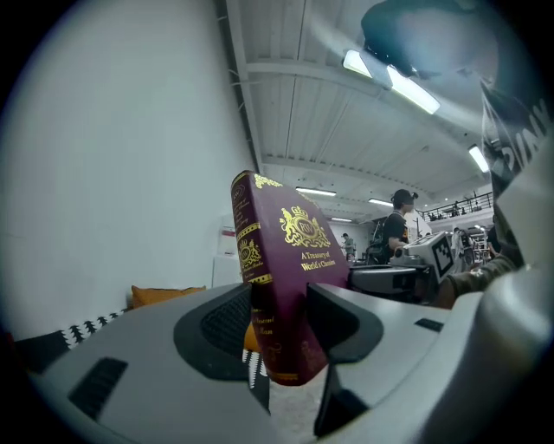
<question>Which of the book at [290, 252] and pixel [390, 198] is at the greater distance from the camera? Answer in a sentence.</question>
<answer>Seen from the camera, of the book at [290, 252] and pixel [390, 198] the further one is pixel [390, 198].</answer>
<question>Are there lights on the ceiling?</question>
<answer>Yes, several bright ones.</answer>
<question>Is the separation between pixel [276, 107] and the camera under 3 meters?</question>
<answer>Yes.</answer>
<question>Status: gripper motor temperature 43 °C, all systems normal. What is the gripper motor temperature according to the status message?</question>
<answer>The gripper motor temperature is 43 °C.</answer>
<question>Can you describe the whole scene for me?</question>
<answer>A gripper with black pads holds a dark red book with gold decoration in front of a wrist camera. Behind it is a large room with a plain pale wall, a white ceiling and bright strip lights. A person in a dark cap and others stand among equipment on the right, and an orange cushion-like item lies on the left.</answer>
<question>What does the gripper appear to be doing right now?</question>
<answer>It appears to be holding a hardcover book up between its jaws.</answer>
